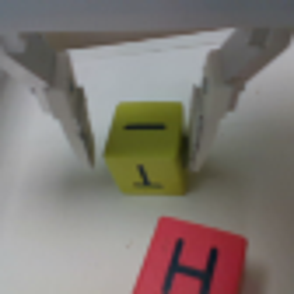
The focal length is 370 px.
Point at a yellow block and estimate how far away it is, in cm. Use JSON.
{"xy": [148, 148], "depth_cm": 18.3}
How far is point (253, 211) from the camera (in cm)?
18.3
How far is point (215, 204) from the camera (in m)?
0.19
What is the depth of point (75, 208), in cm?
20.3
